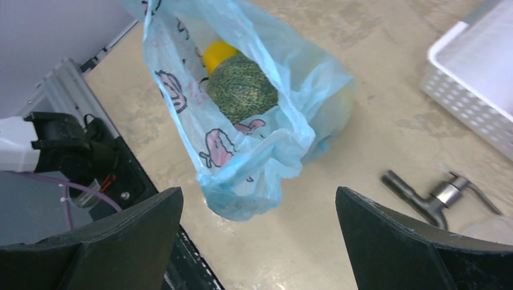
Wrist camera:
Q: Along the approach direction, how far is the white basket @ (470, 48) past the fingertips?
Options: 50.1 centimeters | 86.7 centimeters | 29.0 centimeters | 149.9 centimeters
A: 29.0 centimeters
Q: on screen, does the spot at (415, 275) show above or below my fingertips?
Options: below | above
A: below
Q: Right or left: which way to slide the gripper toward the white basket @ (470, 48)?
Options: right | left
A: right
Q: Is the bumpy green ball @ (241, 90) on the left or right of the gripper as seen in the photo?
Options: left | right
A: left
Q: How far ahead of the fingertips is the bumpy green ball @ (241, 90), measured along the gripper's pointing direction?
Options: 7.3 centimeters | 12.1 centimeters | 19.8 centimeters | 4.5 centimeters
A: 19.8 centimeters
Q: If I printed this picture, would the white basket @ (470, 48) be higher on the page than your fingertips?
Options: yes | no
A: yes
